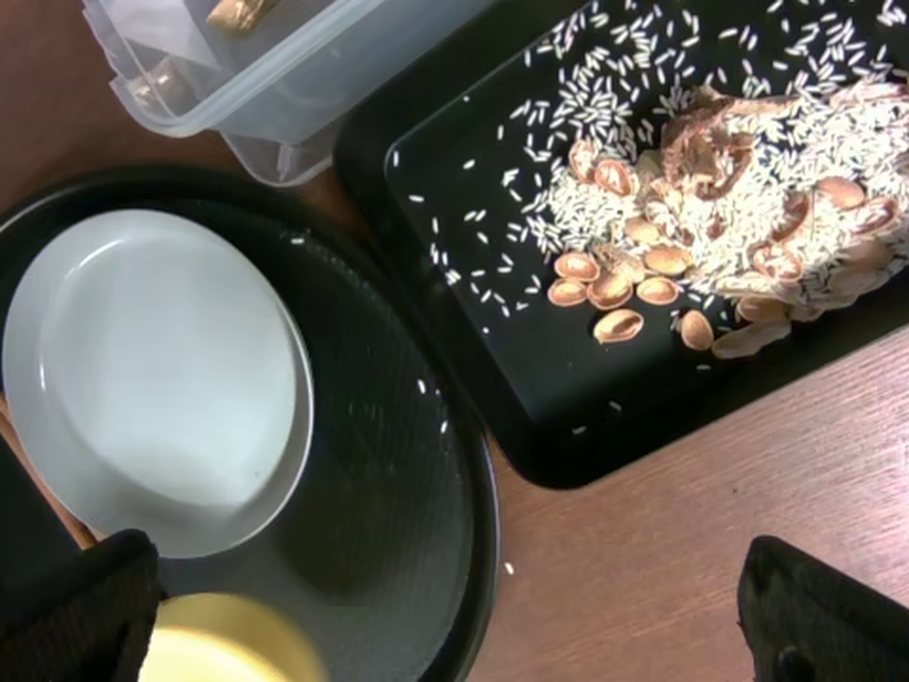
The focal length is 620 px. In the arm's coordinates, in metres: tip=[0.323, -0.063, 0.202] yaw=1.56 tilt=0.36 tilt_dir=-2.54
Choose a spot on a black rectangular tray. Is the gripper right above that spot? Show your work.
Black rectangular tray: pixel (584, 404)
Spot straight below the gripper: (539, 357)
Offset right in the picture ~ 0.022 m
Offset up in the picture ~ -0.022 m
Picture right, in the arm's axes = (cos(yaw), sin(yaw)) = (cos(1.56), sin(1.56)) = (0.011, 1.000)
Picture up, in the arm's axes = (-sin(yaw), cos(yaw)) = (-1.000, 0.011)
Move = offset right * picture right + offset up * picture up = 0.022 * (0.011, 1.000) + (-0.022) * (-1.000, 0.011) = (0.022, 0.022) m
Goal = tip + move = (0.323, -0.063) + (0.022, 0.022) = (0.345, -0.041) m
Length of the move = sqrt(0.022**2 + 0.022**2) = 0.031 m
Lined up (within 0.02 m)? 0.031 >= 0.02, so no
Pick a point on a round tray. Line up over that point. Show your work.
Round tray: pixel (372, 559)
Spot straight below the gripper: (539, 357)
Offset right in the picture ~ -0.086 m
Offset up in the picture ~ -0.114 m
Picture right, in the arm's axes = (cos(yaw), sin(yaw)) = (cos(1.56), sin(1.56)) = (0.011, 1.000)
Picture up, in the arm's axes = (-sin(yaw), cos(yaw)) = (-1.000, 0.011)
Move = offset right * picture right + offset up * picture up = -0.086 * (0.011, 1.000) + (-0.114) * (-1.000, 0.011) = (0.113, -0.087) m
Goal = tip + move = (0.323, -0.063) + (0.113, -0.087) = (0.436, -0.150) m
Length of the move = sqrt(0.113**2 + (-0.087)**2) = 0.143 m
Lined up already (within 0.02 m)? 0.143 >= 0.02, so no
